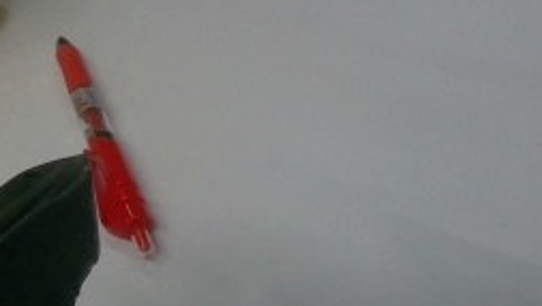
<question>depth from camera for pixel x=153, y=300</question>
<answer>About 14.7 cm.</answer>
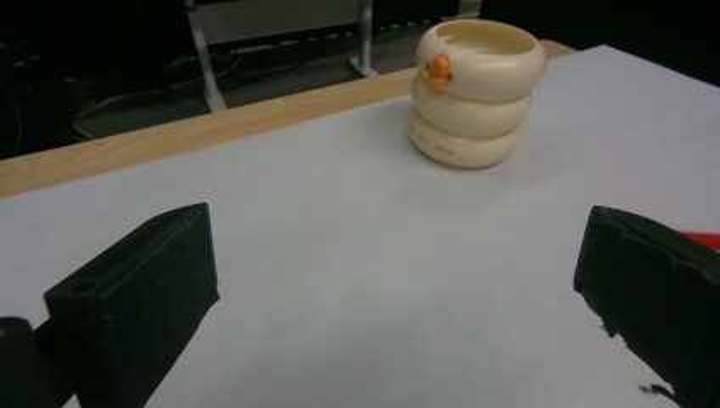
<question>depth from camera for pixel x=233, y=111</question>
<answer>About 43.4 cm.</answer>
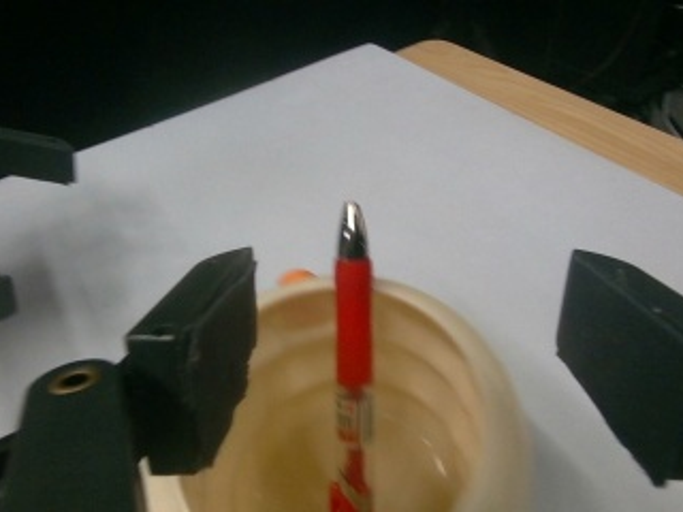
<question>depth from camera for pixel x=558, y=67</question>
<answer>About 135.0 cm.</answer>
